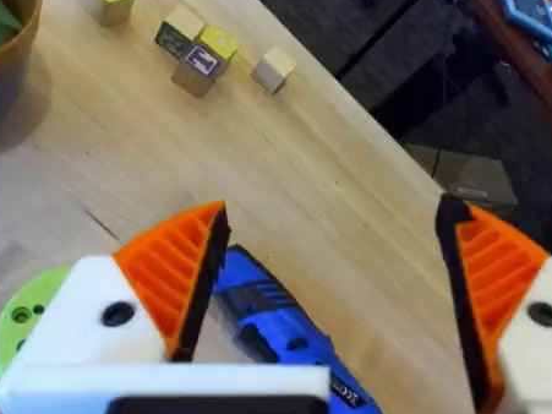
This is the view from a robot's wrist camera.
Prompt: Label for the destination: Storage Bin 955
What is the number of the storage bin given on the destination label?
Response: 955

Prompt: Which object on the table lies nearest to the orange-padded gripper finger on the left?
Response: The blue tool

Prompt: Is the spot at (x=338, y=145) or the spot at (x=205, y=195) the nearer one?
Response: spot at (x=205, y=195)

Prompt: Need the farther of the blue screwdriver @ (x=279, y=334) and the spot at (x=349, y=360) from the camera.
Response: spot at (x=349, y=360)

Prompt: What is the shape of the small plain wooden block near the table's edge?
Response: A cube

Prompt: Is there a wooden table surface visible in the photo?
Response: Yes, it is visible.

